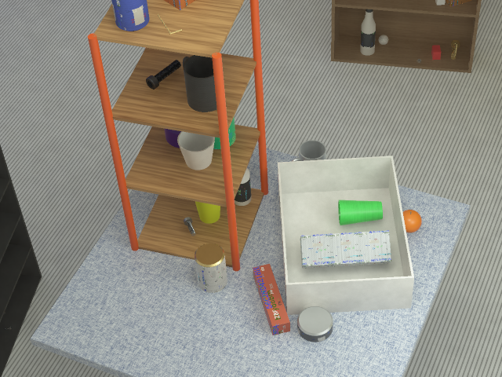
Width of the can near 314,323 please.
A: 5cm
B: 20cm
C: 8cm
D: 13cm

C

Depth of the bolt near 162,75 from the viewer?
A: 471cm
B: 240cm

B

